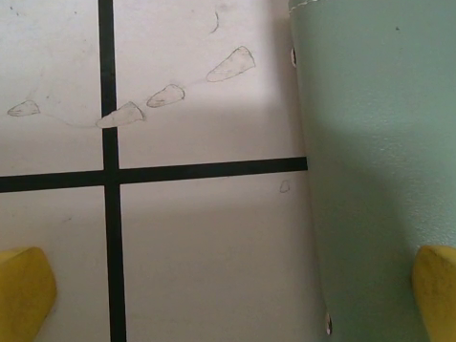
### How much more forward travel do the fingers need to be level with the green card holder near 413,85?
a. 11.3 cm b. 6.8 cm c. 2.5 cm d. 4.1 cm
c.

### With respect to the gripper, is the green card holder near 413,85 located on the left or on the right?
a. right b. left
a.

